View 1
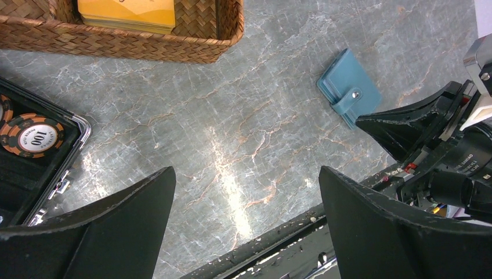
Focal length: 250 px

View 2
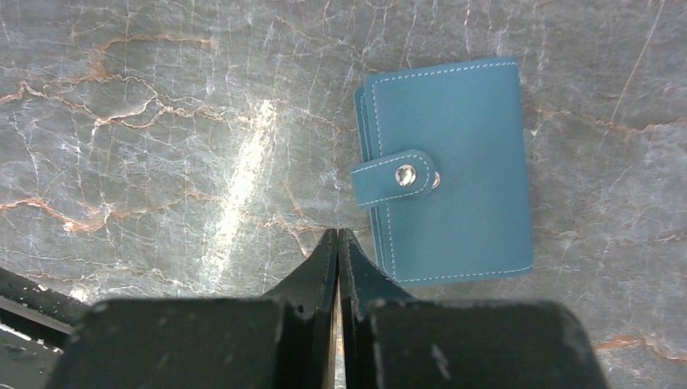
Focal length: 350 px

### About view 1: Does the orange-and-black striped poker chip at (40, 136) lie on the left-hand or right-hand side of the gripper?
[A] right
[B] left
B

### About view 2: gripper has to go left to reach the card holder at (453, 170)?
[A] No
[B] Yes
A

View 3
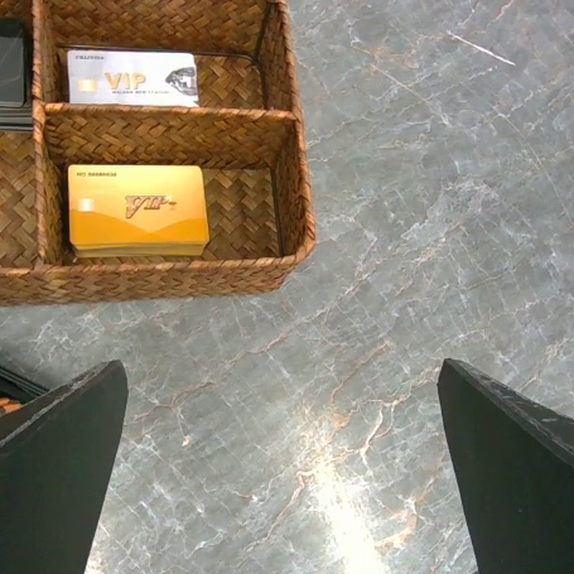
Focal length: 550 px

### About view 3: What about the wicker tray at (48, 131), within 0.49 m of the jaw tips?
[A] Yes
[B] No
A

